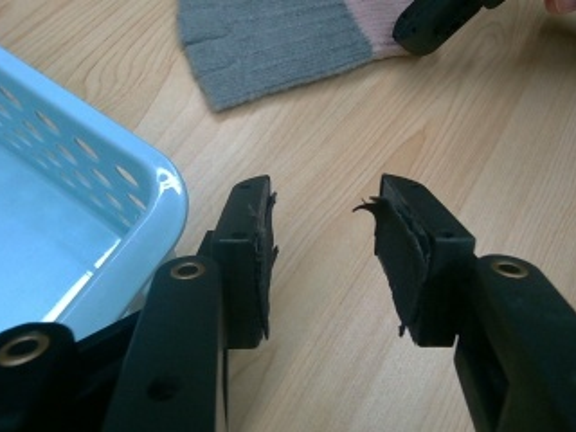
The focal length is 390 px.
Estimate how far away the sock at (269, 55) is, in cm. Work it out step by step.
Physical span ≈ 12.8 cm
Endpoints: (188, 55), (402, 55)
Span in the image = 402 - 188 = 214 px
Distance from the camera = focal length · physical span / span in the image = 390 · 12.8 / 214 = 23.3 cm
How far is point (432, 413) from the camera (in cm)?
16.1
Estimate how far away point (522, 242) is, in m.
0.20
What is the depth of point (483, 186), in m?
0.21
